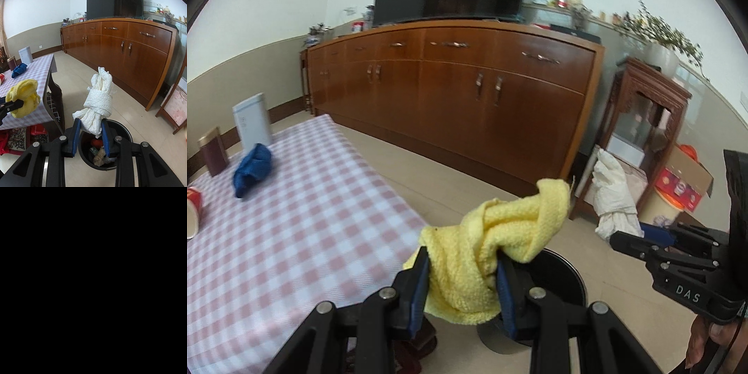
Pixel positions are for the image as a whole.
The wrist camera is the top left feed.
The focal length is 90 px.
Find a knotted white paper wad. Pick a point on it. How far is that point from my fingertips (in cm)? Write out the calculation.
Where the fingertips would meet: at (90, 122), depth ≈ 12.9 cm
Knotted white paper wad: at (99, 102), depth ≈ 11.5 cm
Forward = object depth − fingertip depth = 11.5 − 12.9 = -1.4 cm
Right of the fingertips ≈ 1.1 cm
Down from the fingertips ≈ -3.0 cm
Straight-line distance = √(forward² + right² + down²) = √((-1.4)² + 1.1² + (-3.0)²) = 3.5 cm
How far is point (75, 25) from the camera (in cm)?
116.5
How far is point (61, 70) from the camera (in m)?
1.35
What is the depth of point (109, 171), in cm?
40.1
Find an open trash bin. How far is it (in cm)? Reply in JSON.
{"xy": [125, 128], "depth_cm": 37.6}
